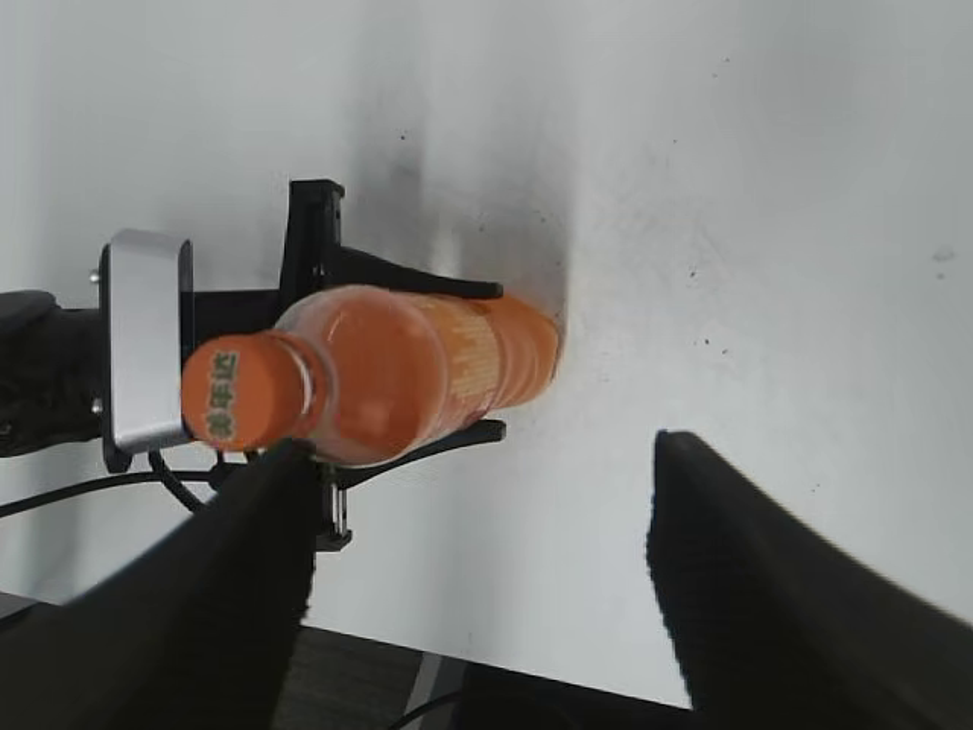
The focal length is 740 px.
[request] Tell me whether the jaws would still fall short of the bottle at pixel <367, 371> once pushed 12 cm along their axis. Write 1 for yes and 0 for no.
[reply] 0
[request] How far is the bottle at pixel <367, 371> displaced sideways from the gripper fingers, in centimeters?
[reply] 3.1 left
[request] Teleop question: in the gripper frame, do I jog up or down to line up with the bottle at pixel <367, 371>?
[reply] down
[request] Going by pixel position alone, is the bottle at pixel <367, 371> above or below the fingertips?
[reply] above
